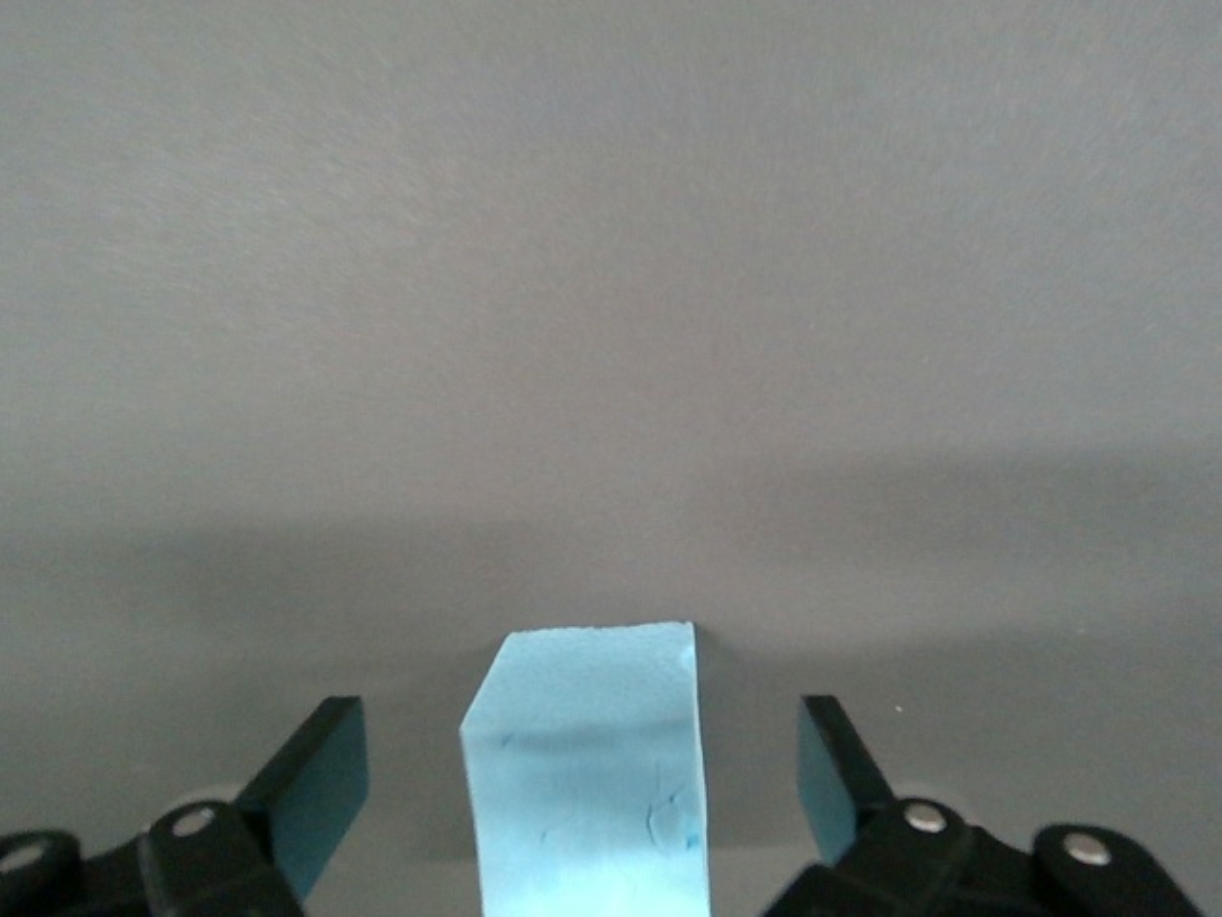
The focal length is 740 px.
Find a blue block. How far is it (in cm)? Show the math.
Pixel: (592, 763)
Edges: (469, 781), (703, 768)
Size in the image = √((703 - 469)² + (781 - 768)²) = 234 px
Real size ≈ 5.5 cm
Depth = focal length × real size / size in the image = 740 × 5.5 / 234 = 17.4 cm
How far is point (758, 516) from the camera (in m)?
0.218
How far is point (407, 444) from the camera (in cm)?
21.8
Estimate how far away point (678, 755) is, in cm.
17.0
